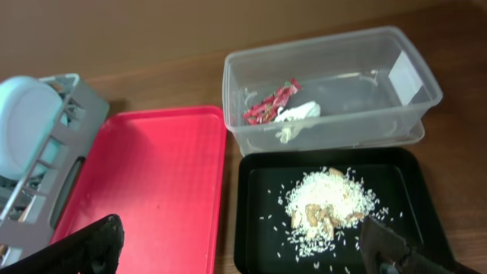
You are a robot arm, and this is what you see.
hand lined up w/ the red wrapper to within 4 cm?
A) No
B) Yes
A)

What distance along the pointing axis separates the jaws from the red wrapper?
A) 143.5 cm
B) 75.2 cm
C) 39.4 cm
C)

